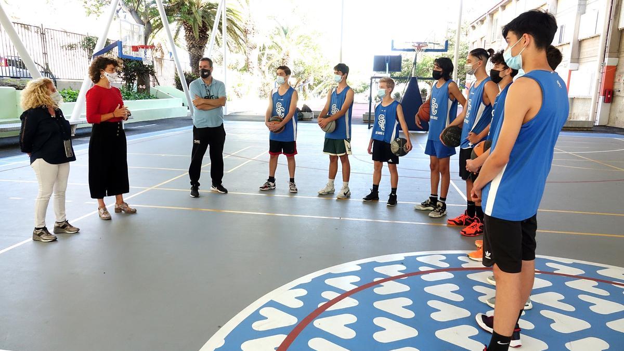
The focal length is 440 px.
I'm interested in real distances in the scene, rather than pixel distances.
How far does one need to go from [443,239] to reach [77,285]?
3.37m

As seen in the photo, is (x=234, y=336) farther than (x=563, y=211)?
No

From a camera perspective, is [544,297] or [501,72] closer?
[544,297]

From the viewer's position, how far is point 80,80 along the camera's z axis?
58.2 feet

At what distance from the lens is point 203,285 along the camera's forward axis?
11.0 feet

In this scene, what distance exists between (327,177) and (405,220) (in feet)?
8.70

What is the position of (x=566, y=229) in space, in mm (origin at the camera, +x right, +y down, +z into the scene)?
(2853, 607, 4891)

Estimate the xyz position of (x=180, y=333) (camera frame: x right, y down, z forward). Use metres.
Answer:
(-0.81, 0.97, 2.68)

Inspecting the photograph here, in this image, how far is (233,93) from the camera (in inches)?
1385

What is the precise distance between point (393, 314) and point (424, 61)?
42012mm

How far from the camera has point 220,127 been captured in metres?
6.13

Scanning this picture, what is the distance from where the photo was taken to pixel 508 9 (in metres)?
31.4

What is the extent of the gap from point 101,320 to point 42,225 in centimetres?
199

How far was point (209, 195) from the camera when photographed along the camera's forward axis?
6.17 m

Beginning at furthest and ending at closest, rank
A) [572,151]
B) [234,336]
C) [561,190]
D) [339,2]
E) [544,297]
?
[339,2] → [572,151] → [561,190] → [544,297] → [234,336]

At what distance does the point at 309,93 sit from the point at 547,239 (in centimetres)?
3772

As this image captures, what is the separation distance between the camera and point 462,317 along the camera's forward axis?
2910 millimetres

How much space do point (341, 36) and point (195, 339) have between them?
1539cm

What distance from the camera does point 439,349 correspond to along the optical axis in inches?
99.7

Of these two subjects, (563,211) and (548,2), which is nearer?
(563,211)

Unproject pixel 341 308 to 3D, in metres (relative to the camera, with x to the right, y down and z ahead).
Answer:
(0.21, 0.92, 3.01)

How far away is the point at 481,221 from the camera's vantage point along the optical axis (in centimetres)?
474

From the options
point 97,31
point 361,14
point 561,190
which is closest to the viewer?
point 561,190
